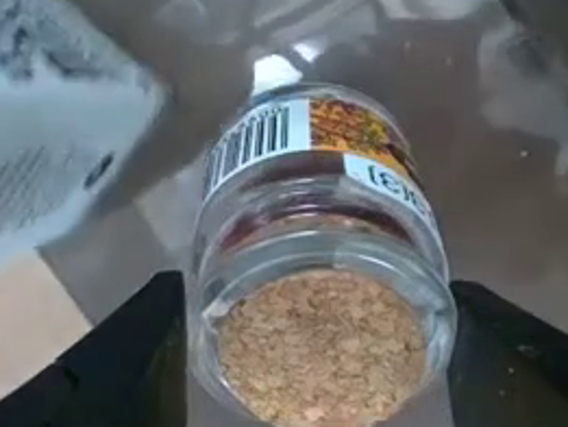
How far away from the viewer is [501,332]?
85 mm

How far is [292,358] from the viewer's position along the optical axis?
98mm

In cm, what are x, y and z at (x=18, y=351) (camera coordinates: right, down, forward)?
(-7.0, 3.7, 18.6)

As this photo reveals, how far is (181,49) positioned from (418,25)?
0.174ft

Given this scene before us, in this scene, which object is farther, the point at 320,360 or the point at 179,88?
the point at 179,88

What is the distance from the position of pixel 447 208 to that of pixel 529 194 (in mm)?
17

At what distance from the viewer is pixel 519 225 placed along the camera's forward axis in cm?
15.5

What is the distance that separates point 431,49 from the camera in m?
0.150

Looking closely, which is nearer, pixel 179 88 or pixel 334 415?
pixel 334 415

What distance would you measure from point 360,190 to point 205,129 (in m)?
0.068

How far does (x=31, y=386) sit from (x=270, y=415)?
41 mm

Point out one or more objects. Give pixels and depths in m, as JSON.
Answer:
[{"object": "small spice jar", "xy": [318, 284], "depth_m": 0.093}]

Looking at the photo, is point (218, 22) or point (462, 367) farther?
point (218, 22)

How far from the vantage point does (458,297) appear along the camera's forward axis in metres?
0.098

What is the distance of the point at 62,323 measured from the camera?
181 millimetres

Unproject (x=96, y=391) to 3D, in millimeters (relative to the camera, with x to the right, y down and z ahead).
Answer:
(-18, 17, 68)

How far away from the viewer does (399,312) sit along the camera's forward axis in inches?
3.73

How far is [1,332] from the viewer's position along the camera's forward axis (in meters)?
0.186
